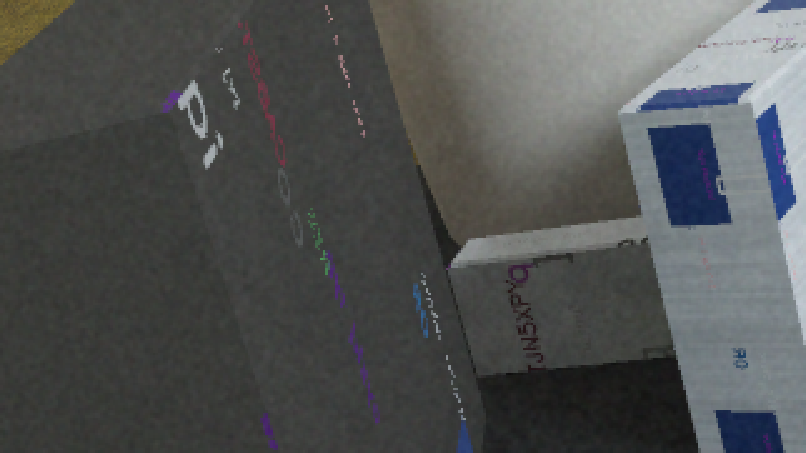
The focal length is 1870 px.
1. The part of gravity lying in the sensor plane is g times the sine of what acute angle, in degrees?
About 72°
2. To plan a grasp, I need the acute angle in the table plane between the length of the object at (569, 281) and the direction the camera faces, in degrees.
About 65°
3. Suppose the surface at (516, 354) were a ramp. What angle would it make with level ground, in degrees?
About 90°
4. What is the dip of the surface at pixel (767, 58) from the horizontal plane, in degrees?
About 1°
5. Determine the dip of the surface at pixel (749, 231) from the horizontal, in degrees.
About 90°
